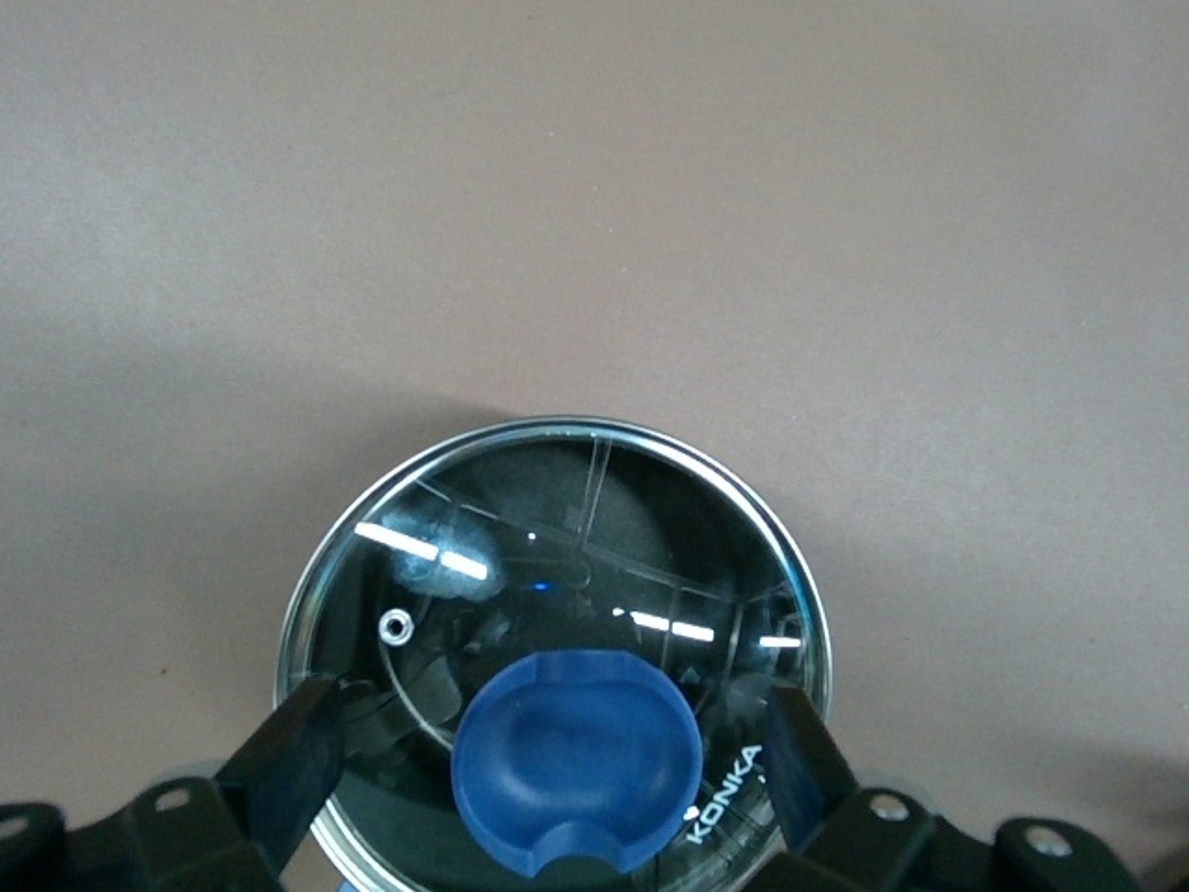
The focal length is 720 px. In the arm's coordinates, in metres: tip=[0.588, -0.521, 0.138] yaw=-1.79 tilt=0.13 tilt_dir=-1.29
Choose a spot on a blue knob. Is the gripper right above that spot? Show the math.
Blue knob: at (576, 755)
Where the gripper would land: (552, 704)
Error right in the image ≈ 0.005 m
Error up in the image ≈ -0.013 m
Image right, in the arm's axes = (cos(yaw), sin(yaw)) = (cos(-1.79), sin(-1.79)) = (-0.217, -0.976)
Image up, in the arm's axes = (-sin(yaw), cos(yaw)) = (0.976, -0.217)
Move = error right × image right + error up × image up = 0.005 × (-0.217, -0.976) + (-0.013) × (0.976, -0.217) = (-0.014, -0.002) m
Goal = tip + move = (0.588, -0.521) + (-0.014, -0.002) = (0.574, -0.523) m
Length of the move = √((-0.014)² + (-0.002)²) = 0.014 m
Lined up (within 0.02 m)? 0.014 < 0.02, so yes
